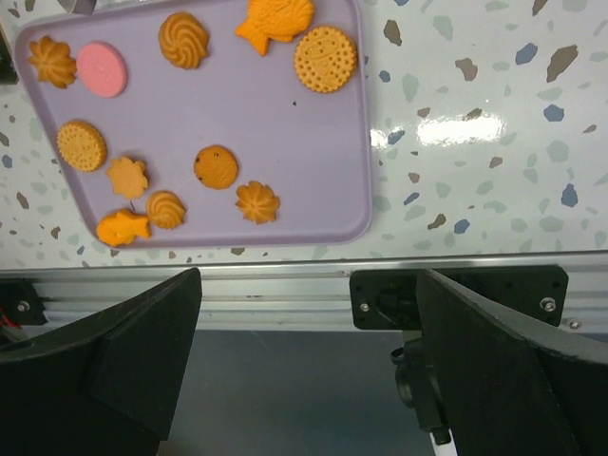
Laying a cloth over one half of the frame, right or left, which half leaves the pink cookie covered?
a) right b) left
b
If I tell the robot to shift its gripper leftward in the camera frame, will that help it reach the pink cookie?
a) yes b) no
a
